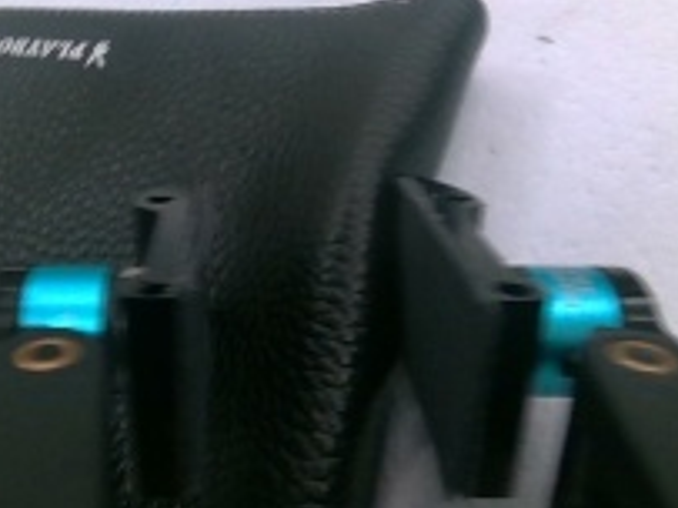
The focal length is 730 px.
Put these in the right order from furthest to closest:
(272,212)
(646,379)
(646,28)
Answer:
1. (646,28)
2. (272,212)
3. (646,379)

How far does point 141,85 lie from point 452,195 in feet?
0.216

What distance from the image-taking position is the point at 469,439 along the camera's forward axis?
7.9 cm

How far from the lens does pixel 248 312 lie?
9.2 centimetres

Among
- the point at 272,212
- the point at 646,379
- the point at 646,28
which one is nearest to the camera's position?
the point at 646,379

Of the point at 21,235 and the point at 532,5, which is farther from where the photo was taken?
the point at 532,5

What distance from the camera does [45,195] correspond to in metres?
0.110

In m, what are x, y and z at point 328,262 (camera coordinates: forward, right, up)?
(0.093, -0.002, -0.001)

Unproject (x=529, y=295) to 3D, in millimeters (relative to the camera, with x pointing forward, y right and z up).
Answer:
(75, 18, -4)

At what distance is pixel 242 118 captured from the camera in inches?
4.25

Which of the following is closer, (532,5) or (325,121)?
(325,121)

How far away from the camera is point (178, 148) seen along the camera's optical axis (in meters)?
0.108

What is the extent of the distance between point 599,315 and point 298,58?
0.059m

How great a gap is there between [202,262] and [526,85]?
0.228 feet

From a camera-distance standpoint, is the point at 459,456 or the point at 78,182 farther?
the point at 78,182

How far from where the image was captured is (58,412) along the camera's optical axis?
0.060m

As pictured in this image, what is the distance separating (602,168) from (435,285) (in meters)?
0.050

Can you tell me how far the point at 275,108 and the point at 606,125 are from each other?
5.6 centimetres

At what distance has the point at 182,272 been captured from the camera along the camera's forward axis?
7.9 centimetres

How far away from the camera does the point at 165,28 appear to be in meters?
0.132

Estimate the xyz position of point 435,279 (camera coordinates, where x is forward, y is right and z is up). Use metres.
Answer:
(0.085, 0.011, -0.003)

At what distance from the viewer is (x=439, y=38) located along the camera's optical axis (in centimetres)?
11.0

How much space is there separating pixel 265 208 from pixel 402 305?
0.022 meters
